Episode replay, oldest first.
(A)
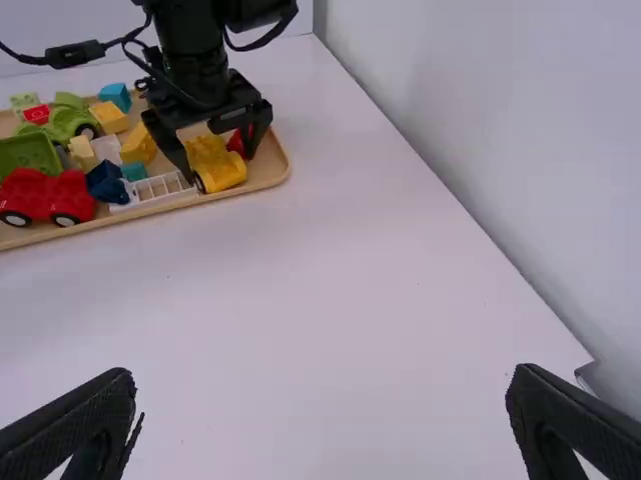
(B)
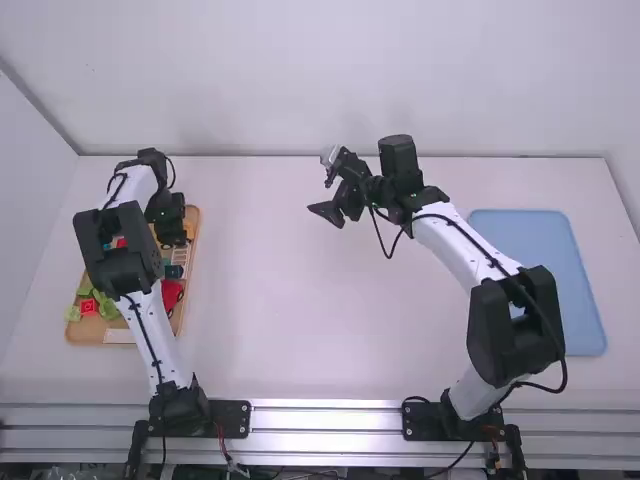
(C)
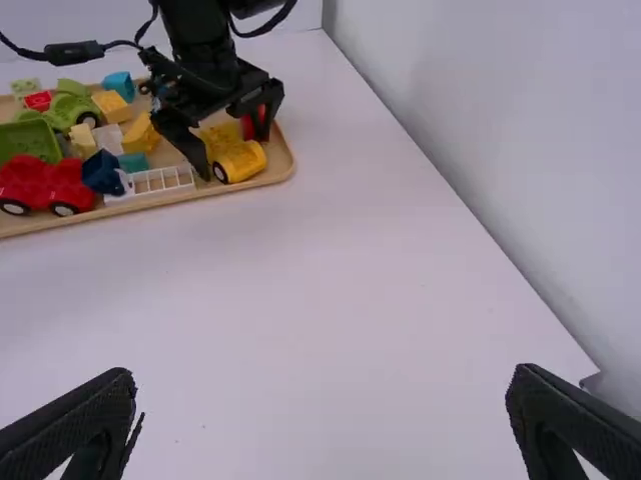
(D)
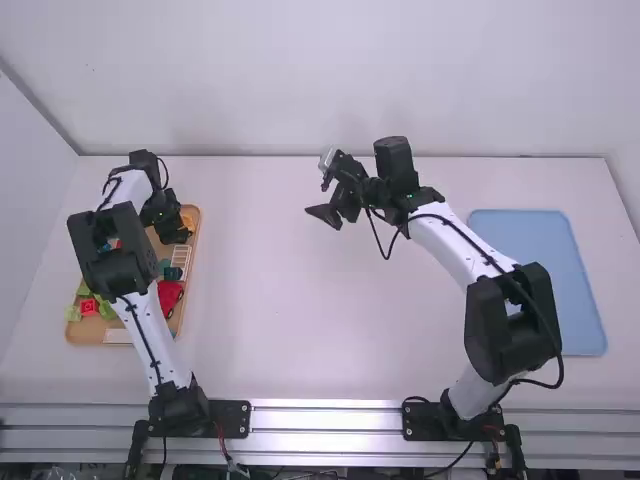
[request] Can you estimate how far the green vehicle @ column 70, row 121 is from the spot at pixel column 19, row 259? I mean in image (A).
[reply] About 20.4 cm, straight-line.
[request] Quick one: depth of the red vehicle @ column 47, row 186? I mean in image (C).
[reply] 40.0 cm from the camera.
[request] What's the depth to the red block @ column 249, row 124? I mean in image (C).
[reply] Roughly 49.0 cm.
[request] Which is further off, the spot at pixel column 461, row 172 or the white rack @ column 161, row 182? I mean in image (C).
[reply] I'd go with the spot at pixel column 461, row 172.
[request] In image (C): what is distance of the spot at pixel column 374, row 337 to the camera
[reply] Its depth is about 35.9 cm.
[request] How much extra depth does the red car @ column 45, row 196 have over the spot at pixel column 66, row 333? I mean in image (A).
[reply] That's about 5.9 cm.
